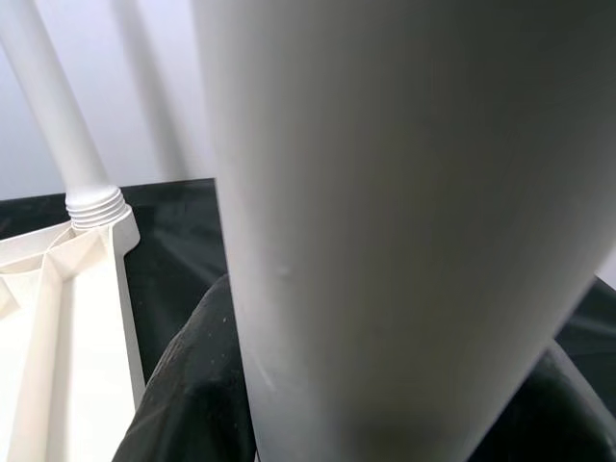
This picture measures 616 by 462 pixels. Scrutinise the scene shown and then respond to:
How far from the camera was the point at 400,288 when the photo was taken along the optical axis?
52 mm

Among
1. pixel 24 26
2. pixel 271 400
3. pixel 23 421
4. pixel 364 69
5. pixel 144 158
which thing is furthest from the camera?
pixel 144 158

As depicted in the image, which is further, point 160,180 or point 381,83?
point 160,180

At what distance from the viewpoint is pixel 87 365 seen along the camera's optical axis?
28.0 centimetres

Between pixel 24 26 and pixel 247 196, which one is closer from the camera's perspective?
pixel 247 196

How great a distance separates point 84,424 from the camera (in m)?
0.239

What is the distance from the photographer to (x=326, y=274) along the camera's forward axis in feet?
0.173

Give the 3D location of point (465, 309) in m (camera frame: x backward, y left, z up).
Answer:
(-0.053, -0.022, -0.011)

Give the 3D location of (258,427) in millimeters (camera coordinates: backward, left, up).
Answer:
(-63, 8, -33)

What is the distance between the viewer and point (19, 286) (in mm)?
340

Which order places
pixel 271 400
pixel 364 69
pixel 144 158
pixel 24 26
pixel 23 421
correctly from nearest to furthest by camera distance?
1. pixel 364 69
2. pixel 271 400
3. pixel 23 421
4. pixel 24 26
5. pixel 144 158

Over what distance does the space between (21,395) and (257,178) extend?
0.864ft

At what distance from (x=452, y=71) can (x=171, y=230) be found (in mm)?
451

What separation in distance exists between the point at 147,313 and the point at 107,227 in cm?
10.4

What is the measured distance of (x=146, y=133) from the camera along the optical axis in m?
0.489

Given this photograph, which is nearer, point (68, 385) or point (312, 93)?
point (312, 93)

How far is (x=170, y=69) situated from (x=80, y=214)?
201 millimetres

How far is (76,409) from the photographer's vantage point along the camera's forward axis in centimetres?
24.9

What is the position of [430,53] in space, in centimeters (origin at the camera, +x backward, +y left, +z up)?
(-4.0, -1.3, 1.8)

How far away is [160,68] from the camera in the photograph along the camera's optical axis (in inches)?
18.05

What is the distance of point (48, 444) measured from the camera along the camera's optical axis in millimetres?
230

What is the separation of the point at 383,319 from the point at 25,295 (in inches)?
15.17

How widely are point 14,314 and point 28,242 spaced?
0.064m
